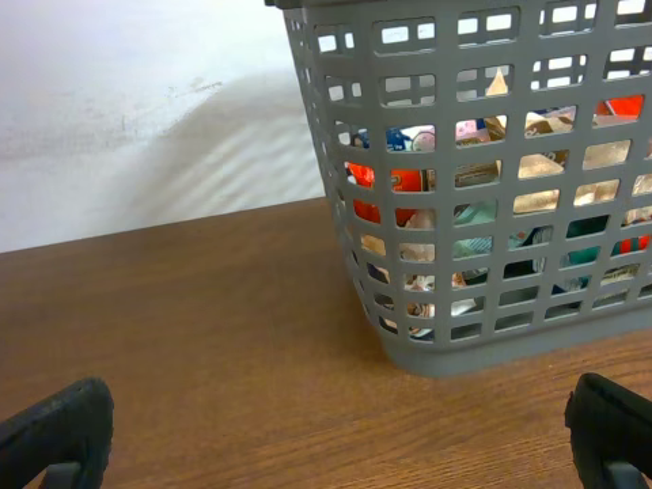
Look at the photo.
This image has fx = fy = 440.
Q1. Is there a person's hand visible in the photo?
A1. No

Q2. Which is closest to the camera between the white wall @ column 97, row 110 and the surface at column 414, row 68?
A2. surface at column 414, row 68

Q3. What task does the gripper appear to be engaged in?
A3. Possibly approaching a basket

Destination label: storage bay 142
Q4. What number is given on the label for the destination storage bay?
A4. 142

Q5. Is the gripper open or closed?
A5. Open

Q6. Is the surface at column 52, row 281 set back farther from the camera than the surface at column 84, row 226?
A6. no

